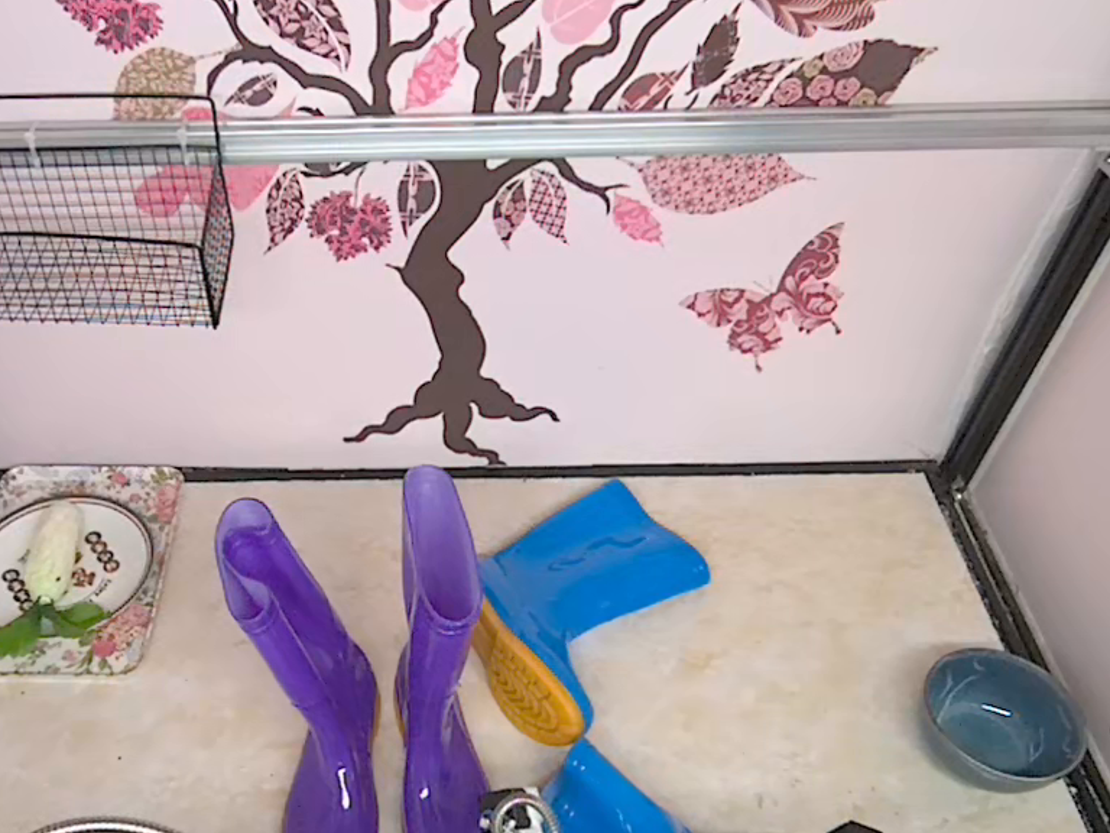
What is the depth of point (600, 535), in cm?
114.4
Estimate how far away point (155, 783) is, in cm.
97.8
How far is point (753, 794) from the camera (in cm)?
96.8
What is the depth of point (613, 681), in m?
1.059
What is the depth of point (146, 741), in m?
1.006
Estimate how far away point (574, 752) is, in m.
0.909
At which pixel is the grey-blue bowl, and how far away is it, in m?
(996, 719), 1.008 m
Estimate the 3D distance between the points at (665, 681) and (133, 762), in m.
0.527
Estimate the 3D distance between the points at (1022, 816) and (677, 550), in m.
0.406
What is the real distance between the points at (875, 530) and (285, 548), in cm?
70.1
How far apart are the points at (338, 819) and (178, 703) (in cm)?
23.3
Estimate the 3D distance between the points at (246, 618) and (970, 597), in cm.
79.2
